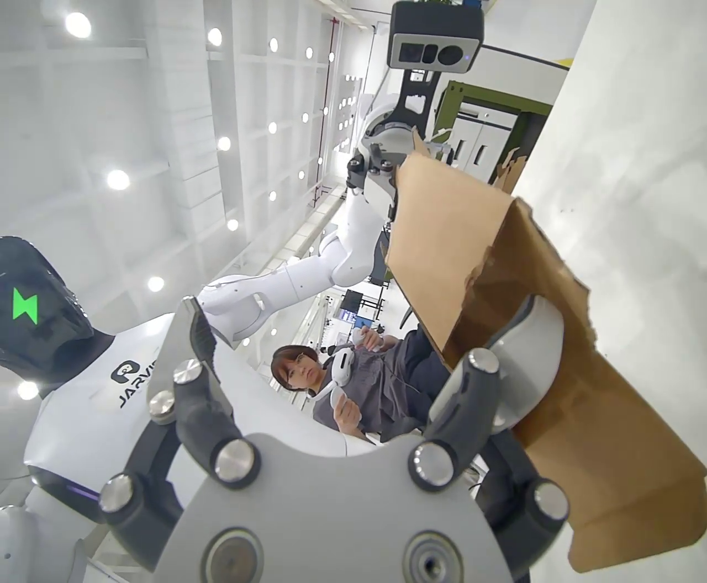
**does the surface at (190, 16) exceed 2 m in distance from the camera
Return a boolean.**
true

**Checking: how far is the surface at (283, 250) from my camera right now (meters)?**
Looks like 6.833 m.

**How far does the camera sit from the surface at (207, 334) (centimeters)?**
Roughly 10.0 cm from the viewpoint.

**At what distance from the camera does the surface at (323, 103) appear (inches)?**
Somewhere near 261.2 in.

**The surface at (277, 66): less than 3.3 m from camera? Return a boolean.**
false

